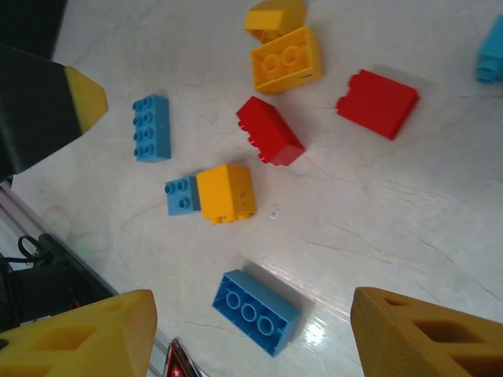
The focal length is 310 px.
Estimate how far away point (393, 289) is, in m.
0.196
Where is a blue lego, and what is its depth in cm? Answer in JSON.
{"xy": [182, 192], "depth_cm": 27.8}
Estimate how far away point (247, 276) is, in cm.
25.4
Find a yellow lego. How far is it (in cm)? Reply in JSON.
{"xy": [224, 186], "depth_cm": 23.6}
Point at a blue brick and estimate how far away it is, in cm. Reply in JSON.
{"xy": [259, 313], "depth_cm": 22.9}
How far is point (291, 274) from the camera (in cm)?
23.7
